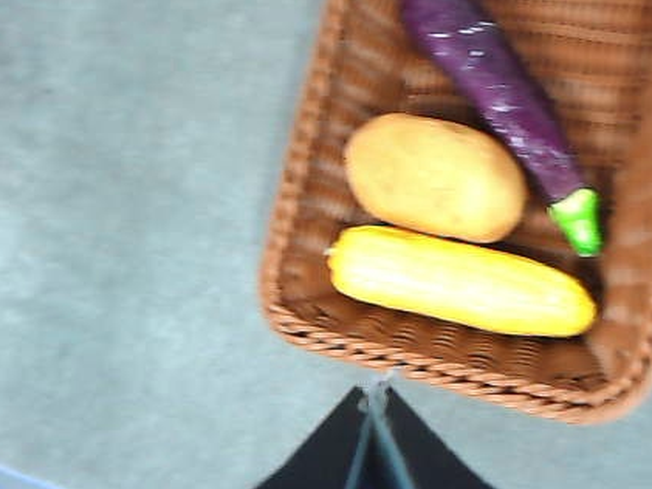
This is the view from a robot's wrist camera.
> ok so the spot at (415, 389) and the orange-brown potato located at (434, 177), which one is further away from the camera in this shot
the spot at (415, 389)
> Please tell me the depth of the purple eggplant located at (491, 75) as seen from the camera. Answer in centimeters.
33.3 cm
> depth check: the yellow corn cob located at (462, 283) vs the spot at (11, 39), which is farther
the spot at (11, 39)
